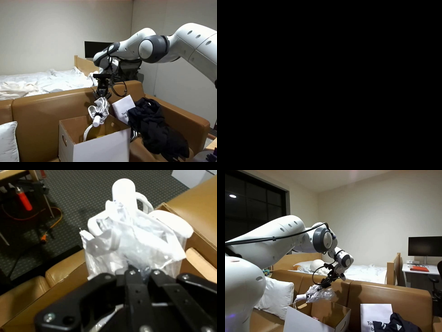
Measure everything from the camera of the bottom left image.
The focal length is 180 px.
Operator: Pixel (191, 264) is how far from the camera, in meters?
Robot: It's roughly 0.386 m from the lens.
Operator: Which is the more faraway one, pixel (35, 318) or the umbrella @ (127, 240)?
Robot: The umbrella @ (127, 240), it's more distant.
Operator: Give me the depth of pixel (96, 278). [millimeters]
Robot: Approximately 120 mm.
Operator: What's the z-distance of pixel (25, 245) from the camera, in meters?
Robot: Roughly 1.209 m.
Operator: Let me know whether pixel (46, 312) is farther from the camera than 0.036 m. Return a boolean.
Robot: true
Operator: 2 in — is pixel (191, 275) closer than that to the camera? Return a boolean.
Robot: false
